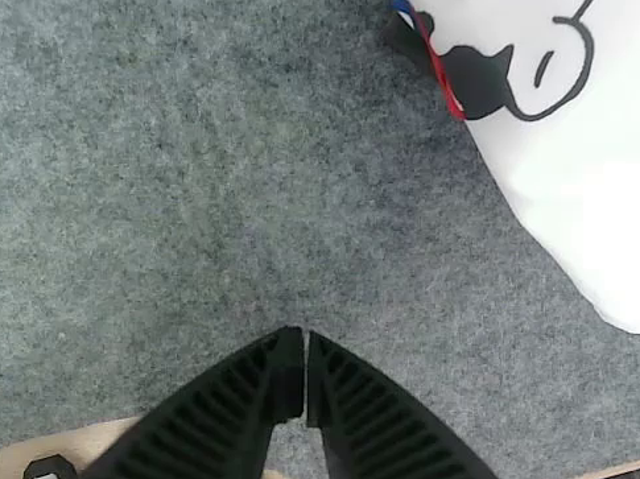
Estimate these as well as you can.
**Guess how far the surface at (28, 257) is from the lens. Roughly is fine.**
About 9 in

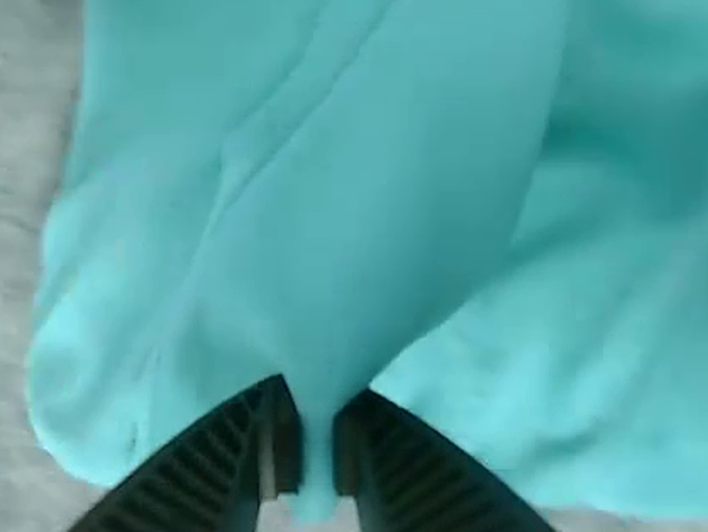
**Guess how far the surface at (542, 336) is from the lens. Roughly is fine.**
About 8 in

